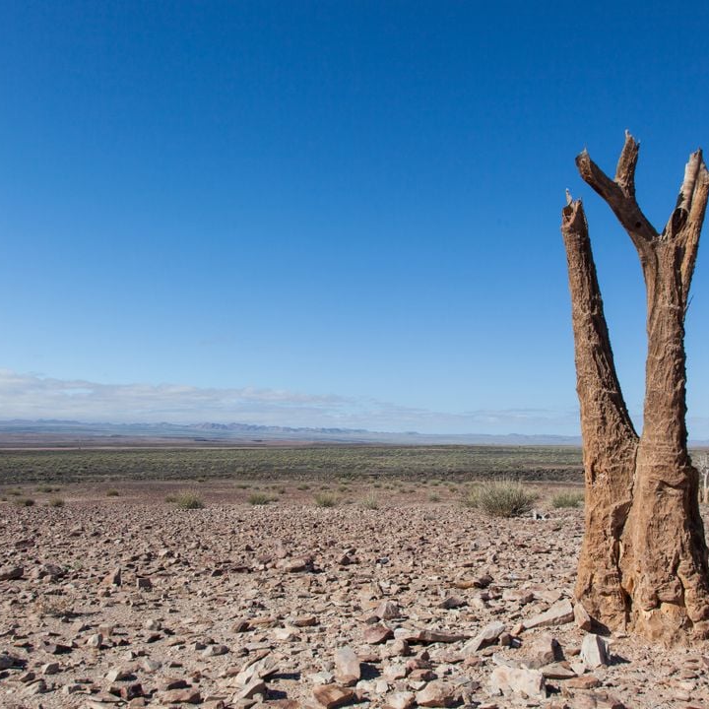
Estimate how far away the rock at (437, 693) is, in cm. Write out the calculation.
Edge pixels: (414, 694), (460, 694)
Physical size ≈ 36.1 cm
Size in pixels = 460 - 414 = 46 px
Focal length ≈ 690 px
Distance from the camera = focal length * physical size / size in pixels = 690 * 36.1 / 46 = 541.5 cm
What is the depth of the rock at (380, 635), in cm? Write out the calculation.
Edge pixels: (363, 634), (392, 634)
Physical size ≈ 30.8 cm
Size in pixels = 392 - 363 = 29 px
Distance from the camera = focal length * physical size / size in pixels = 690 * 30.8 / 29 = 732.8 cm
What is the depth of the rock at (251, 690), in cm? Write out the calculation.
Edge pixels: (232, 698), (266, 685)
Physical size ≈ 30.0 cm
Size in pixels = sqrt((266 - 232)^2 + (698 - 685)^2) = 36 px
Distance from the camera = focal length * physical size / size in pixels = 690 * 30.0 / 36 = 575.0 cm
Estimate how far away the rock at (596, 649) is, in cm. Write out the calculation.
Edge pixels: (593, 633), (593, 669)
Physical size ≈ 32.7 cm
Size in pixels = 669 - 633 = 36 px
Distance from the camera = focal length * physical size / size in pixels = 690 * 32.7 / 36 = 626.8 cm
